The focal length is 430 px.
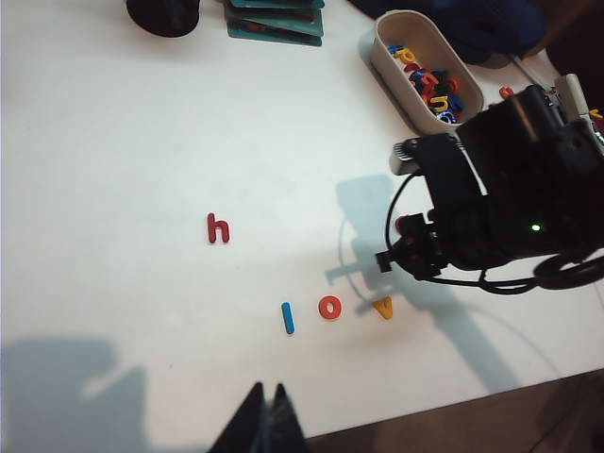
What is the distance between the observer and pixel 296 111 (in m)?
0.54

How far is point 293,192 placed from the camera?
49.9 cm

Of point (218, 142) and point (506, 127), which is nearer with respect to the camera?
point (506, 127)

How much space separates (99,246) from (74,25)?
0.877 ft

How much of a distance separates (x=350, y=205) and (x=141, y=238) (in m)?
0.24

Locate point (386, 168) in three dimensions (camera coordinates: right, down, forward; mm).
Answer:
(100, -77, 559)

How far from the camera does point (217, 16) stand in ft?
1.83

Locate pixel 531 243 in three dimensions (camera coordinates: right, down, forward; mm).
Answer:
(151, 10, 293)

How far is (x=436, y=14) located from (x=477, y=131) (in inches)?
16.50

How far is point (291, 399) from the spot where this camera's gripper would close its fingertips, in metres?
0.34

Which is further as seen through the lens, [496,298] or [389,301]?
[496,298]

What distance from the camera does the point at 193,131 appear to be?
486 mm

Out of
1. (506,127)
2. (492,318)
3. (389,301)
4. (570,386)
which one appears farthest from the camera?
(570,386)

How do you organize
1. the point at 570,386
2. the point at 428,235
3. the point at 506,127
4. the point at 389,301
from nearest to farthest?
the point at 506,127 < the point at 428,235 < the point at 389,301 < the point at 570,386

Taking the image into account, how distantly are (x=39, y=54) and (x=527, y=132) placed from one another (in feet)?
1.58

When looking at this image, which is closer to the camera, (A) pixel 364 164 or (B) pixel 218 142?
(B) pixel 218 142

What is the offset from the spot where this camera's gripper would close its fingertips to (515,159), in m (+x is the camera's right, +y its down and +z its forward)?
(0.143, -0.083, 0.186)

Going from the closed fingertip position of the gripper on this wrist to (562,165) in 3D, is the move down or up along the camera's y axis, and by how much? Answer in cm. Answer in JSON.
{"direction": "up", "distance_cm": 7.6}

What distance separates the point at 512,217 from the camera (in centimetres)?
29.5

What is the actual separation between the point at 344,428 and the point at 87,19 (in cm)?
52.8

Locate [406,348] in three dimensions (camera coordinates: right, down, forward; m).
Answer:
(0.106, 0.134, 0.474)

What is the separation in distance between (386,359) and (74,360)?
0.30m

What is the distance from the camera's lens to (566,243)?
0.27 meters

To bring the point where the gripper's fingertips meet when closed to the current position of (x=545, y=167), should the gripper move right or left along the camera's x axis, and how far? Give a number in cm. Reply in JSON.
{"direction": "right", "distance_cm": 15.7}

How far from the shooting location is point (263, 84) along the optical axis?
54.2 centimetres

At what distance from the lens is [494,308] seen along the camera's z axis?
1.751ft

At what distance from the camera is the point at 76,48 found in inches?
18.71
